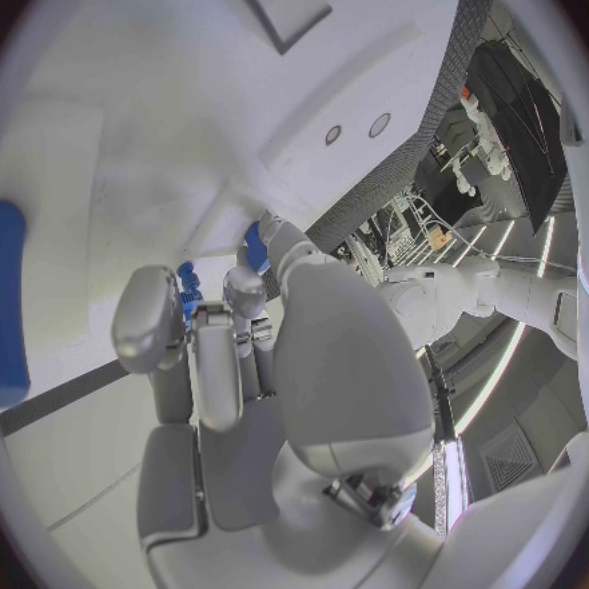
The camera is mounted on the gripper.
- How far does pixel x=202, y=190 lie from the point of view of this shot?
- 79 millimeters
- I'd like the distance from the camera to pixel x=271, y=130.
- 76 millimeters
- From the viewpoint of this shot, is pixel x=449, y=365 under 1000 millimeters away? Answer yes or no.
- no
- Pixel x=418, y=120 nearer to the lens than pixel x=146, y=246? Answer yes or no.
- no
